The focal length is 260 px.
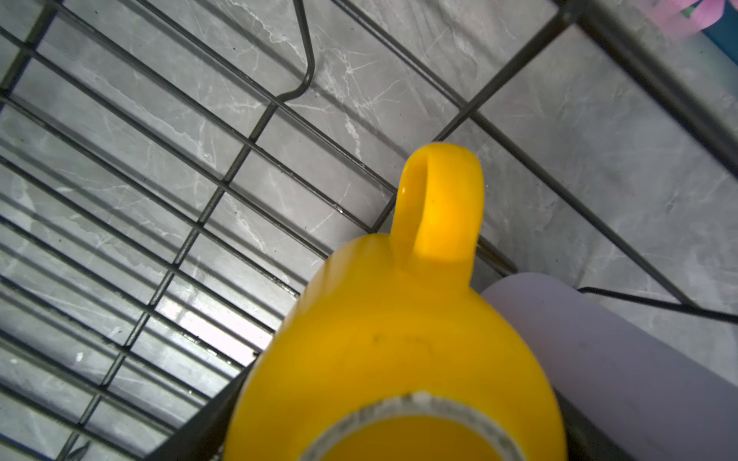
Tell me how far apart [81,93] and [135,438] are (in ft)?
0.640

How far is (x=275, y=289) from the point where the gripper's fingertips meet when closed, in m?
0.098

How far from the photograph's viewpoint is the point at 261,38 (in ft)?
0.482

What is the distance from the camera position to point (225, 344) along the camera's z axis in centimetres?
16.4

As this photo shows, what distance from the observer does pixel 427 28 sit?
157 mm

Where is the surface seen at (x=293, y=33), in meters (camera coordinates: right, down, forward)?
(-0.054, -0.102, 0.149)

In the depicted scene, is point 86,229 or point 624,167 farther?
point 624,167

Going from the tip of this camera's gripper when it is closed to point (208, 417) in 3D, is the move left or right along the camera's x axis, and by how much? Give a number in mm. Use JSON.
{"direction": "left", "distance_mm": 43}

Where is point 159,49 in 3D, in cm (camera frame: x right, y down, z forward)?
(-12.5, -8.9, 14.2)

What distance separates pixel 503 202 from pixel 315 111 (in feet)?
0.431

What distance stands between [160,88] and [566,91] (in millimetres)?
246

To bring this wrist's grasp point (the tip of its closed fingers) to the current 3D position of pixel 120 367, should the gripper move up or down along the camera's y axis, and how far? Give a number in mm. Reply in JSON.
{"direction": "down", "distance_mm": 33}

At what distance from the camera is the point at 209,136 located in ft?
0.488

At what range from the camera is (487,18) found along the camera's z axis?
160mm

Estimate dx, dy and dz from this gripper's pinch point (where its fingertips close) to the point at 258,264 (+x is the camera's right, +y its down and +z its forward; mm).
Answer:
(-79, -26, 66)

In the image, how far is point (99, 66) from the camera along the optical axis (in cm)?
14.0

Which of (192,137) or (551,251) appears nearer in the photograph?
(192,137)

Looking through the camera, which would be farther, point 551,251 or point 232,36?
point 551,251

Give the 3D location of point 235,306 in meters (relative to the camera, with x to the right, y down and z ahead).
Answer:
(-0.095, 0.050, 0.161)

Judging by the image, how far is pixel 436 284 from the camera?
6.1 centimetres

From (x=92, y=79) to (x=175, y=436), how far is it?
0.593 feet

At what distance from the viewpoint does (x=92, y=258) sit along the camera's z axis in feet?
0.492

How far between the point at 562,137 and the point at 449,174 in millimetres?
158

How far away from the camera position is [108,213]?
14.8 centimetres

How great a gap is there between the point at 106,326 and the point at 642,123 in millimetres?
367
